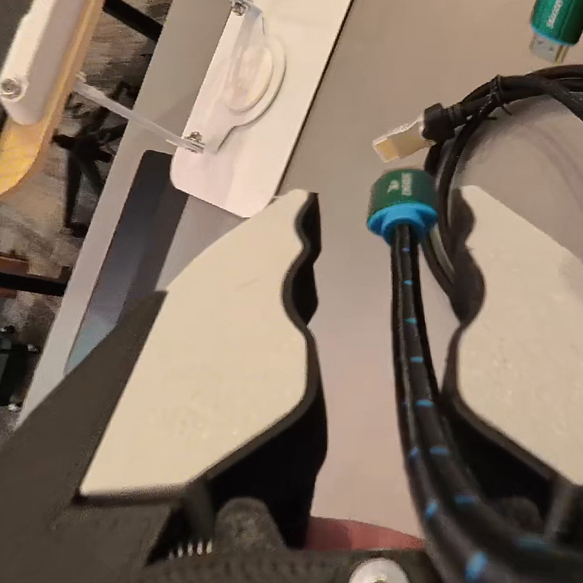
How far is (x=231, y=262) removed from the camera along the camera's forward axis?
10.2 cm

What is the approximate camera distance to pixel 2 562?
0.065 m

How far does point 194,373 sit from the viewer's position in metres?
0.082

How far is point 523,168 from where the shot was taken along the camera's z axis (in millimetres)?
260

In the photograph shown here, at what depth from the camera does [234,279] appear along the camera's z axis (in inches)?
3.87
